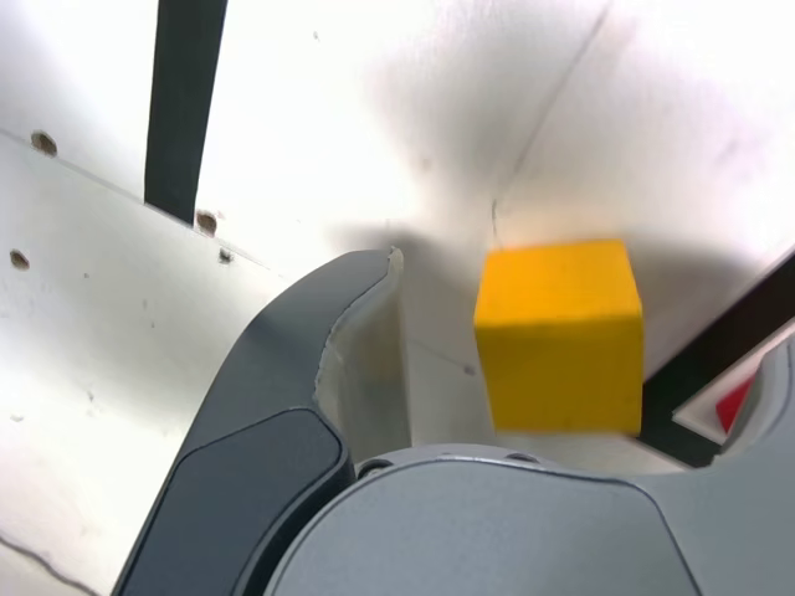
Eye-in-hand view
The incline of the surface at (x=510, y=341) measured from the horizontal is 4°.
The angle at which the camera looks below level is 54°.
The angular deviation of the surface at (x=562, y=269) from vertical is 1°.
